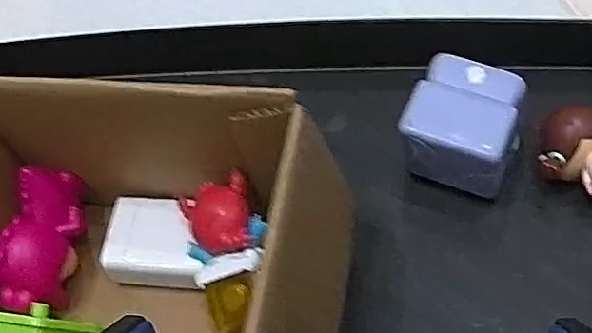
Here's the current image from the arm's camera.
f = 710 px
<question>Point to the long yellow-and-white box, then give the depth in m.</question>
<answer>not in this picture</answer>
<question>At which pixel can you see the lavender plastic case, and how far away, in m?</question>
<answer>(461, 128), 0.276 m</answer>
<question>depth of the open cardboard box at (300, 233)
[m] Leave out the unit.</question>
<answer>0.222</answer>
